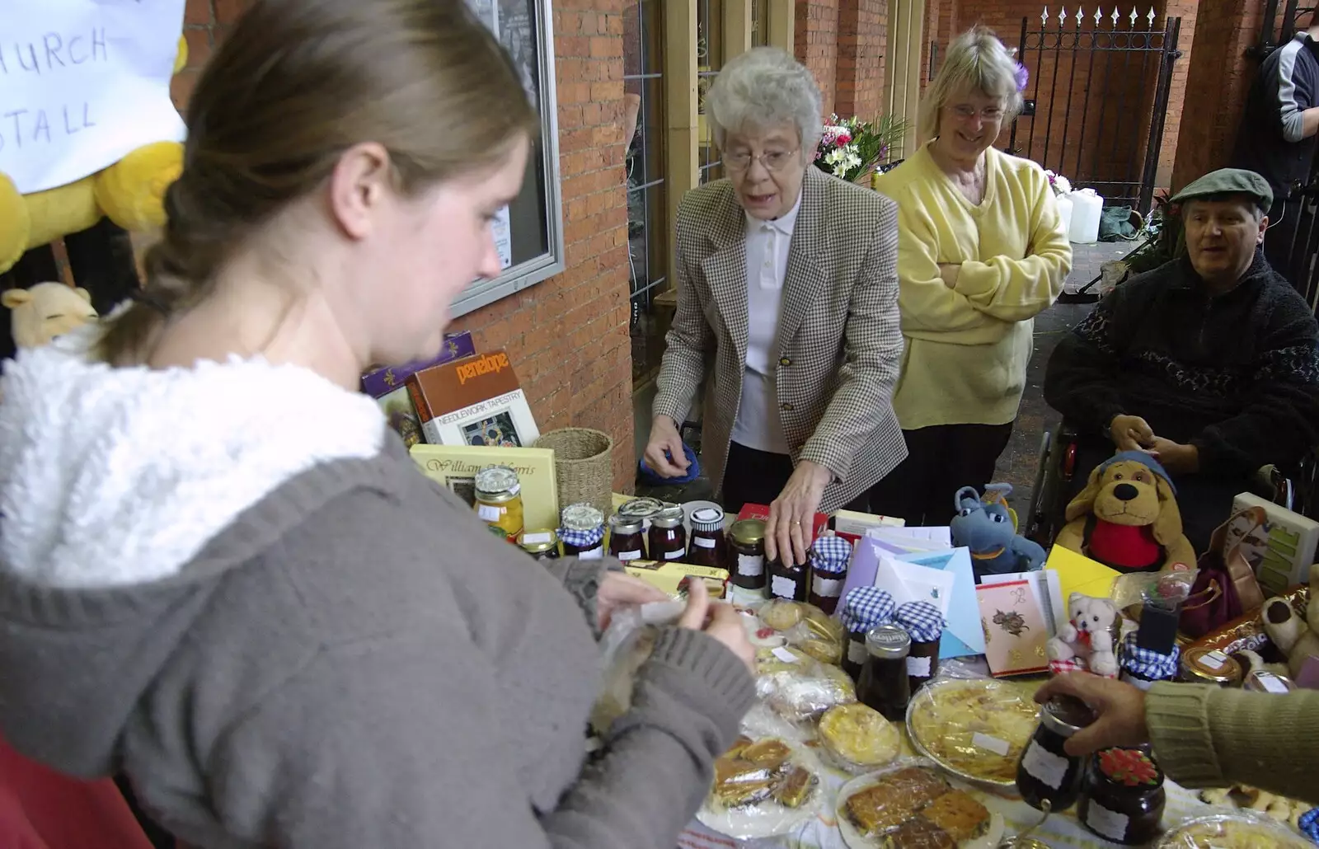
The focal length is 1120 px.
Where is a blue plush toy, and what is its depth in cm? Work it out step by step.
Pixel: (992, 532)
Opposite edges: (960, 490), (1021, 571)
Apparent span = √((1021 - 960)² + (571 - 490)²) = 101 px
Real span ≈ 17.1 cm
Distance = focal length × real span / apparent span = 1120 × 17.1 / 101 = 189.6 cm
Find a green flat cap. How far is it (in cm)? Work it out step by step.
Pixel: (1228, 186)
Opposite edges: (1173, 195), (1268, 185)
Apparent span = √((1268 - 1173)² + (195 - 185)²) = 96 px
Real span ≈ 21.2 cm
Distance = focal length × real span / apparent span = 1120 × 21.2 / 96 = 247.3 cm
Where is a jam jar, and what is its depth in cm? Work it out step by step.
Pixel: (1050, 757)
Opposite edges: (1041, 809), (1067, 696)
Apparent span = √((1067 - 1041)² + (809 - 696)²) = 116 px
Real span ≈ 14.9 cm
Distance = focal length × real span / apparent span = 1120 × 14.9 / 116 = 143.9 cm
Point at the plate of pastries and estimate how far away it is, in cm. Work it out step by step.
Pixel: (762, 789)
Opposite edges: (697, 818), (818, 763)
Apparent span = √((818 - 697)² + (818 - 763)²) = 133 px
Real span ≈ 17.6 cm
Distance = focal length × real span / apparent span = 1120 × 17.6 / 133 = 148.2 cm
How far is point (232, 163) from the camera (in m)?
0.945
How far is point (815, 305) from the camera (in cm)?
221.8
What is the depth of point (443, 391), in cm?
213.4
